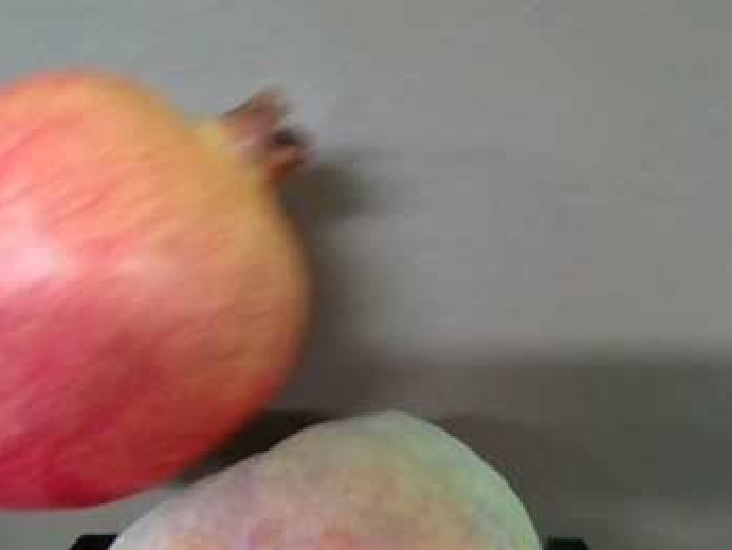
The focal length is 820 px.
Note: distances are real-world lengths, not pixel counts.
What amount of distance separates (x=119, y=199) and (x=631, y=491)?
123mm

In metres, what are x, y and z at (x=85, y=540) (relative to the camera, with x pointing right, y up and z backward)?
(-0.050, -0.048, -0.148)

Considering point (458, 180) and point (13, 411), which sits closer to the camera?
point (13, 411)

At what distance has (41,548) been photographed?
192 millimetres

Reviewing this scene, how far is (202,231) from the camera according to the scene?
5.02 inches

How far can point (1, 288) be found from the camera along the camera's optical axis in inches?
4.72

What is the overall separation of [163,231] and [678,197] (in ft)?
0.36

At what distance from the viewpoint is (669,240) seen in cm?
17.6

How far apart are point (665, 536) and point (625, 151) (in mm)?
84

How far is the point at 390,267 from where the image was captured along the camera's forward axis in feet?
0.60

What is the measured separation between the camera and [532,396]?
0.587ft

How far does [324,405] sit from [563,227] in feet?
0.22

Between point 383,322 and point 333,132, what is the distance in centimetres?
4.4

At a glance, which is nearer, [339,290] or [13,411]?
[13,411]

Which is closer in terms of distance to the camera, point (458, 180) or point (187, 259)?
point (187, 259)

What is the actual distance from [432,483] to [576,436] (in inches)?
2.48

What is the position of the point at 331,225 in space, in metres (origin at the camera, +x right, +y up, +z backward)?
(-0.008, 0.011, -0.184)

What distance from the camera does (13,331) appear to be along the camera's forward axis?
120 mm

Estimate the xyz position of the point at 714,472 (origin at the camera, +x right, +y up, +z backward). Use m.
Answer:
(0.075, -0.043, -0.174)

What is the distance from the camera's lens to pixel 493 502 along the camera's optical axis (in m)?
0.13

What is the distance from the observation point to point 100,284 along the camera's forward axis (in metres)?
0.12
